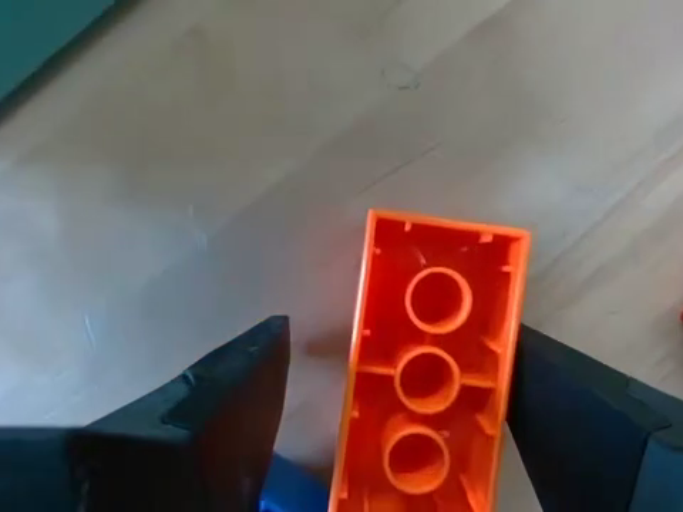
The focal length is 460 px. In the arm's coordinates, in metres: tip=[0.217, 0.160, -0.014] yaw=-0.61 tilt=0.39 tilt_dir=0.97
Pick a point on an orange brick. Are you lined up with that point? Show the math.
Orange brick: pixel (431, 370)
Spot straight below the gripper: (398, 340)
Gap right in the image ~ 0.005 m
Gap up in the image ~ -0.004 m
Image right, in the arm's axes = (cos(yaw), sin(yaw)) = (cos(-0.61), sin(-0.61)) = (0.820, -0.573)
Image up, in the arm's axes = (-sin(yaw), cos(yaw)) = (0.573, 0.820)
Move = gap right * image right + gap up * image up = 0.005 * (0.820, -0.573) + (-0.004) * (0.573, 0.820) = (0.002, -0.006) m
Goal = tip + move = (0.217, 0.160) + (0.002, -0.006) = (0.219, 0.154) m
Distance to move = sqrt(0.002**2 + (-0.006)**2) = 0.006 m
Lined up (within 0.02 m)? 0.006 < 0.02, so yes
